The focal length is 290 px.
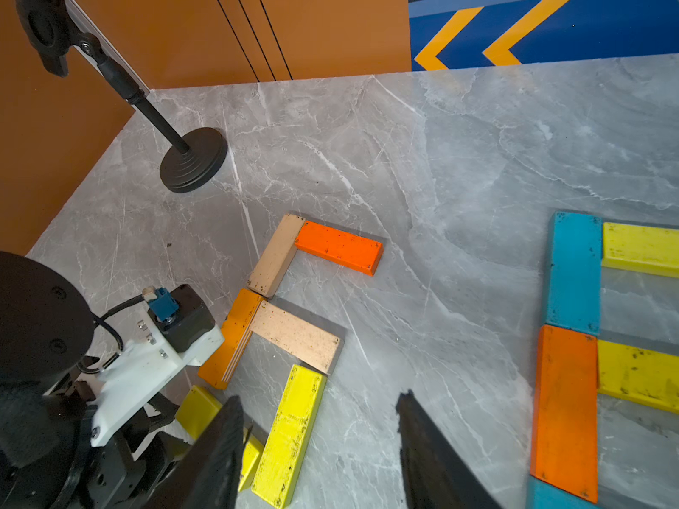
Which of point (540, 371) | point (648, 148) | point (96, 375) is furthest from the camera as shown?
point (648, 148)

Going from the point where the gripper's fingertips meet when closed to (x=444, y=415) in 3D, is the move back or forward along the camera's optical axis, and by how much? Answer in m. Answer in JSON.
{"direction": "forward", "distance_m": 0.121}

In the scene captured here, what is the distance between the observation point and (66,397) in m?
0.16

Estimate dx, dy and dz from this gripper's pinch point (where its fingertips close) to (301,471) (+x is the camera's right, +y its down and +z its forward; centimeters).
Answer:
(-2.5, 10.9, 12.9)

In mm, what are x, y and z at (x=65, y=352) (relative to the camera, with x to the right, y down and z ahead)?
(-114, 38, 112)

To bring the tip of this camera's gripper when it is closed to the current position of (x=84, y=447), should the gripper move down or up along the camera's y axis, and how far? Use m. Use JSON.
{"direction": "down", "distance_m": 0.055}

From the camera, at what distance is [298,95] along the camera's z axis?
17.15 inches

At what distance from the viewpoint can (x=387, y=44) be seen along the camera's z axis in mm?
388

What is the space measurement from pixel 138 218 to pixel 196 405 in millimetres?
302

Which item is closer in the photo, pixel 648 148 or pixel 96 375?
pixel 96 375

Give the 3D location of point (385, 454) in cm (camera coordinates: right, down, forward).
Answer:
(3.3, 13.7, 21.6)

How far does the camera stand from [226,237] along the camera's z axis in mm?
350

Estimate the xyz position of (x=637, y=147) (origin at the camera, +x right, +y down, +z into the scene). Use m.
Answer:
(0.259, -0.087, 0.265)

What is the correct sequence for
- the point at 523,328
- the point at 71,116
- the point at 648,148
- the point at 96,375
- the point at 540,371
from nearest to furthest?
the point at 96,375
the point at 540,371
the point at 523,328
the point at 648,148
the point at 71,116

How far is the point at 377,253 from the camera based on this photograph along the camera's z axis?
27.2 centimetres

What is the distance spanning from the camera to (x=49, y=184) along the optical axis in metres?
0.49

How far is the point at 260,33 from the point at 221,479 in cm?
52.4

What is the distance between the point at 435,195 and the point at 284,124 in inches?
9.78

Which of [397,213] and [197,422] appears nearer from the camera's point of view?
[197,422]

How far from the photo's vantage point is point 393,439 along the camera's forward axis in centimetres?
21.8

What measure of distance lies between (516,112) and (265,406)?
0.37 metres

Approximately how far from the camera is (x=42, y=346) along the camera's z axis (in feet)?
0.35

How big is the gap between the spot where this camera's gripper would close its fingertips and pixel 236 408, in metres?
0.03

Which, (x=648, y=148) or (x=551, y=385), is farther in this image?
(x=648, y=148)

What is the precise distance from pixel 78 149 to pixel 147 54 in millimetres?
222

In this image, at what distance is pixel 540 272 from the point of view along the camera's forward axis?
0.794 feet

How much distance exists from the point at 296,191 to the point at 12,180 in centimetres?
51.6
